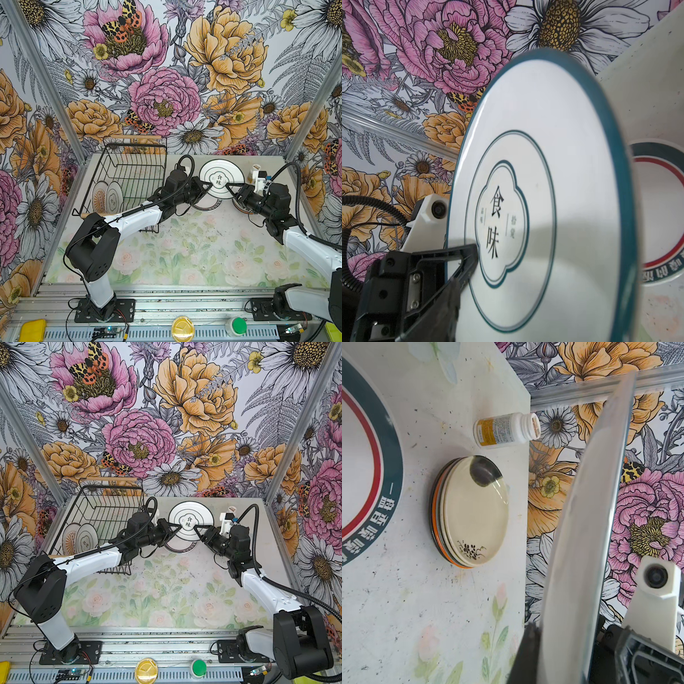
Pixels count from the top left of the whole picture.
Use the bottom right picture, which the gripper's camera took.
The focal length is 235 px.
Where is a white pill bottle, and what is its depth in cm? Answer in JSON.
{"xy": [506, 430], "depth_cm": 38.2}
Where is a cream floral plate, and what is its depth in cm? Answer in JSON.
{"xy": [474, 512], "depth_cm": 35.8}
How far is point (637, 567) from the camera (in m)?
0.587
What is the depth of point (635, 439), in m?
0.612
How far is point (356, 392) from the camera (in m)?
0.211
